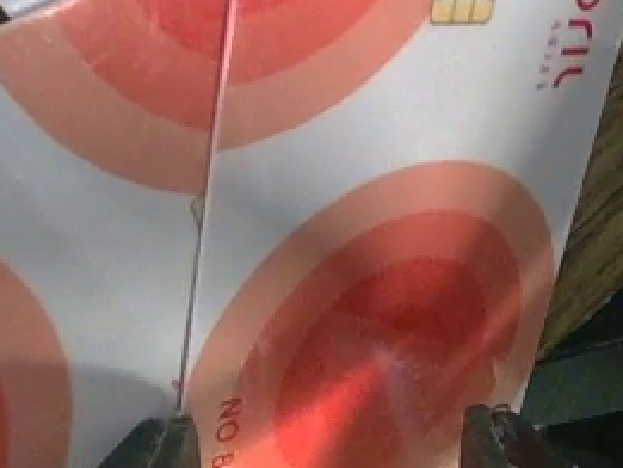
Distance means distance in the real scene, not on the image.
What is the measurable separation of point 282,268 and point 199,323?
10 millimetres

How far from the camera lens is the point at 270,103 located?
0.087 meters

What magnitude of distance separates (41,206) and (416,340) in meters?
0.052

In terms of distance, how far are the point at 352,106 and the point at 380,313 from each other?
27 mm

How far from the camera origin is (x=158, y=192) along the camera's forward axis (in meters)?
0.085

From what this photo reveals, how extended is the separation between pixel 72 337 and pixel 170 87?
0.025 m

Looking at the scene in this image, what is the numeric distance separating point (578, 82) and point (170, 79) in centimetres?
5.4

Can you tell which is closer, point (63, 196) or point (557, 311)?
point (63, 196)

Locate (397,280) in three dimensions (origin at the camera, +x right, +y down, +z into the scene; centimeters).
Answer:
(1.0, 0.5, 10.7)

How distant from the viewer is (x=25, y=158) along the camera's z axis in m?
0.076

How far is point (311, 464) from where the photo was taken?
11.3 centimetres

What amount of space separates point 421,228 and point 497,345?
0.027 meters

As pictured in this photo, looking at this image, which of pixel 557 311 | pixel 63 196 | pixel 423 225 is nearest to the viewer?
pixel 63 196

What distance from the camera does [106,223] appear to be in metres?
0.083

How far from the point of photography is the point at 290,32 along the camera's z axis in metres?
0.084

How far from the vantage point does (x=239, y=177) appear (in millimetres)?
89

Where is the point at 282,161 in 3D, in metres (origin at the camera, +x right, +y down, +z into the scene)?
(-0.003, -0.007, 0.091)

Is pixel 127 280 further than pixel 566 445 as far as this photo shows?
No

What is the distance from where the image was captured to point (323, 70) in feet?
0.290

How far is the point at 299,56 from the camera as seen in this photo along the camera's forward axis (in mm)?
86

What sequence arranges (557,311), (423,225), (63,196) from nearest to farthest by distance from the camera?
1. (63,196)
2. (423,225)
3. (557,311)

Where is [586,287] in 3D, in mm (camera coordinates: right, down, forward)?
(38, 7, 131)

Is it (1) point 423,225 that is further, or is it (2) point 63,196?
(1) point 423,225
